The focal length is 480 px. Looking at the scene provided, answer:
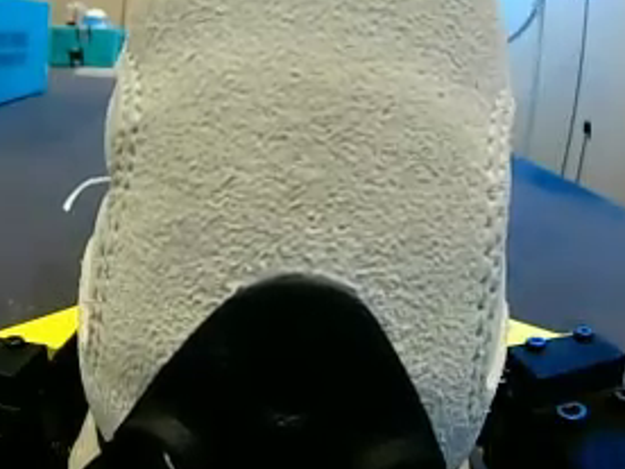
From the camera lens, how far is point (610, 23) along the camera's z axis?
6.490ft

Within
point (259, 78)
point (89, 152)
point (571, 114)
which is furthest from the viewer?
point (571, 114)

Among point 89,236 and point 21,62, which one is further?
point 21,62

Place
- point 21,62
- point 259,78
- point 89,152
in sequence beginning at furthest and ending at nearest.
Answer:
point 21,62 → point 89,152 → point 259,78

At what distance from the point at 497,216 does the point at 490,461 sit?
5.1cm

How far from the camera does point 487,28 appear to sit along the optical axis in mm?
59

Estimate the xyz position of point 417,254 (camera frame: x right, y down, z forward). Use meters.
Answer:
(0.013, 0.003, 0.058)

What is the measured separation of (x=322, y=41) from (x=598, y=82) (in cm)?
263.2

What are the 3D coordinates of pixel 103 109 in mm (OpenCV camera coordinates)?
(-261, -147, 542)

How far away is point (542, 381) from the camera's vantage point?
0.233 feet

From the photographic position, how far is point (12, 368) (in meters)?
0.06

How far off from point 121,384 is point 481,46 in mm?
67

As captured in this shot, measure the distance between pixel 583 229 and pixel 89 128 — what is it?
0.46 meters

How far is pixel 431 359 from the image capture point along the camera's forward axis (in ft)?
0.20

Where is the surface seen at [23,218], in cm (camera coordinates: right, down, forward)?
(-15.3, -0.2, 22.3)

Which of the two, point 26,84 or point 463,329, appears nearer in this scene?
point 463,329

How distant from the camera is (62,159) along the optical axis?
1.077 feet

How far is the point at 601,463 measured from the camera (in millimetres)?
52

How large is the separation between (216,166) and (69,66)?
190.0cm

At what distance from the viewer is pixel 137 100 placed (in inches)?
2.25

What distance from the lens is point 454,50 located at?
5.8cm

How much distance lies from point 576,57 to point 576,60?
0.01 metres

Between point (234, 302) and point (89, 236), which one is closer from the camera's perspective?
point (234, 302)
